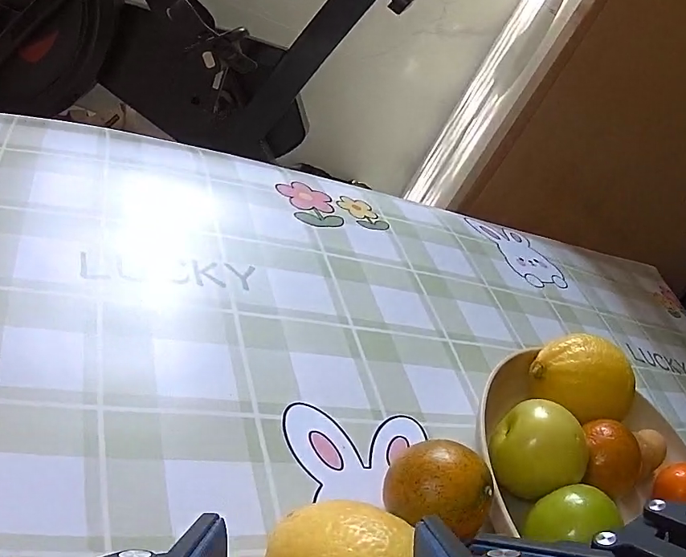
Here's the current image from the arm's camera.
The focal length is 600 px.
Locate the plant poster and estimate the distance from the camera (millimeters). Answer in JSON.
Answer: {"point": null, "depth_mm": null}
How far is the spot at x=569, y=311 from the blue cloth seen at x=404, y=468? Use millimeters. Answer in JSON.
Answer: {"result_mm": null}
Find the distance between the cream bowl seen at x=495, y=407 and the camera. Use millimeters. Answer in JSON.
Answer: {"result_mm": 276}
